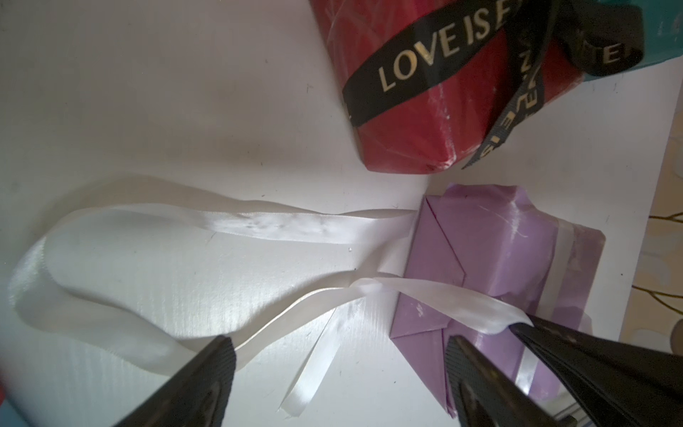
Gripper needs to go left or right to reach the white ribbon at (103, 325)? Looks like left.
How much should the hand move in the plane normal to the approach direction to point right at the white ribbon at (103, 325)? Move 13.0 cm left and 2.2 cm down.
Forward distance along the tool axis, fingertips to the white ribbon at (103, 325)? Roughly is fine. 1 inch along the approach axis.
